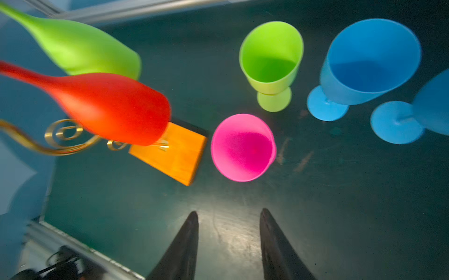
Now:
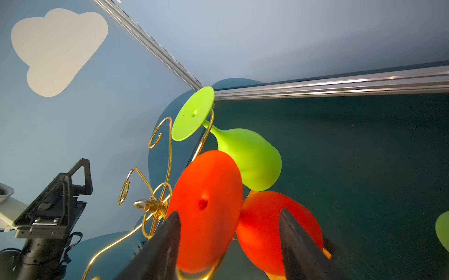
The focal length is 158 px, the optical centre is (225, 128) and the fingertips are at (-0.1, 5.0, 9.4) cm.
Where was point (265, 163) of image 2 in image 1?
[112, 59]
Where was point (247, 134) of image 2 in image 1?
[76, 24]
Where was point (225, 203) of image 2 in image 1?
out of view
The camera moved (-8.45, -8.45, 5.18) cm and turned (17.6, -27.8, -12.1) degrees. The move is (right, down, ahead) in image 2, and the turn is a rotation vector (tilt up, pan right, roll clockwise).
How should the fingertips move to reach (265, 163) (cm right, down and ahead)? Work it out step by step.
Match in image 1: (112, 59)
Lens distortion: small, but non-square pixels can throw off triangulation
Depth by eye ~ 23.3 cm
Right of the camera ~ 5.8 cm
Down from the camera ~ 4.9 cm
From the fingertips = (right, down, depth) - fingertips = (5.8, 4.9, 23.3) - (-0.1, 5.0, 9.4) = (5.9, -0.1, 13.9) cm
Would closing now pinch that exact spot? no
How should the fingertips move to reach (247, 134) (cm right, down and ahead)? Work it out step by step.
Match in image 1: (76, 24)
Lens distortion: small, but non-square pixels can throw off triangulation
Depth by eye ~ 23.5 cm
Right of the camera = (x - centre x) * depth / focal length = (247 - 225) * 23.5 / 158 = 3.3 cm
Down from the camera = (y - centre y) * depth / focal length = (134 - 128) * 23.5 / 158 = 0.9 cm
From the fingertips = (right, down, depth) - fingertips = (3.3, 0.9, 23.5) - (-0.1, 5.0, 9.4) = (3.4, -4.1, 14.1) cm
Would closing now pinch that exact spot? no
